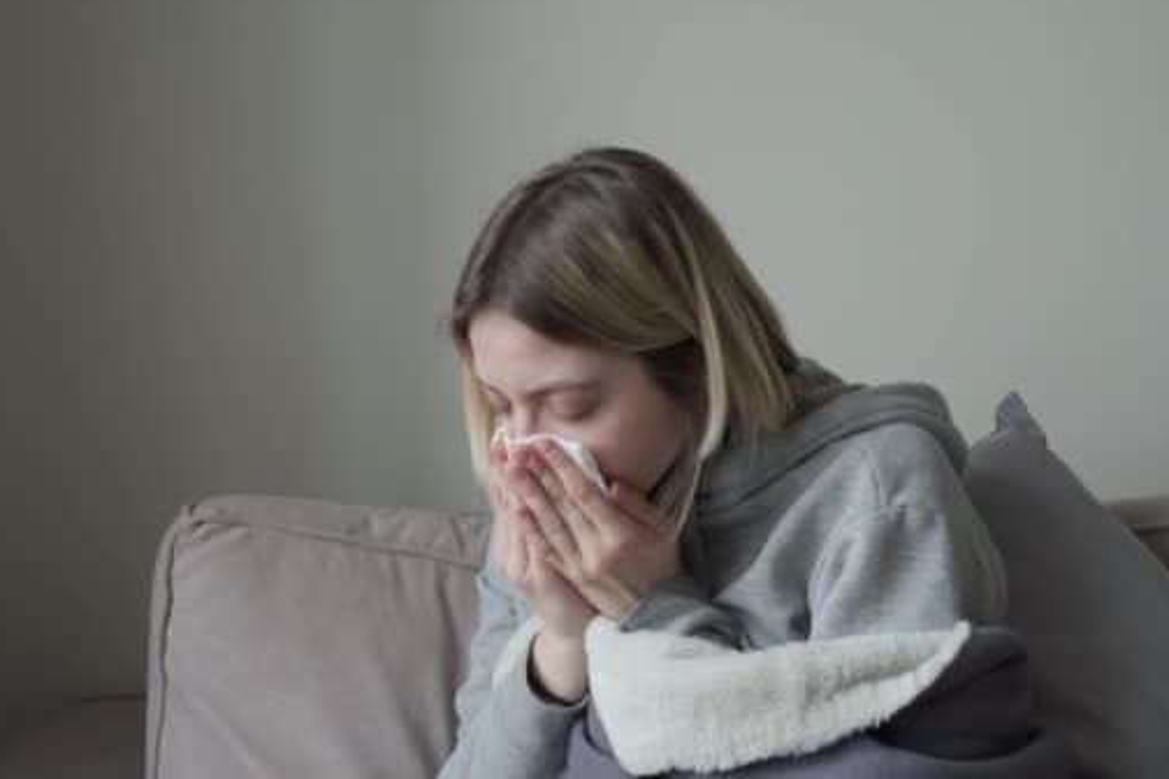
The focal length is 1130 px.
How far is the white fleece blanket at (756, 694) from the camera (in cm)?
79.7
